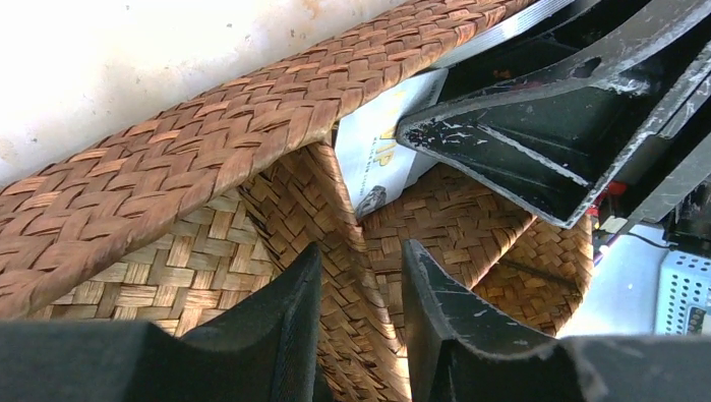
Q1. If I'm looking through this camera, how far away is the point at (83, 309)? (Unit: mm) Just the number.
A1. 158

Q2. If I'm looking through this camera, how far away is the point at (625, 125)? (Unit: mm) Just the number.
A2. 147

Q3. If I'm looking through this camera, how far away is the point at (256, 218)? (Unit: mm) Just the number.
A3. 188

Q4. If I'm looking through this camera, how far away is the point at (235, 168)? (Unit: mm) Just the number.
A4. 100

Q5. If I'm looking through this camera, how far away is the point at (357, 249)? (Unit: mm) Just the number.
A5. 132

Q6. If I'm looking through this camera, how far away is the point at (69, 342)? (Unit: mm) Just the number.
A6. 34

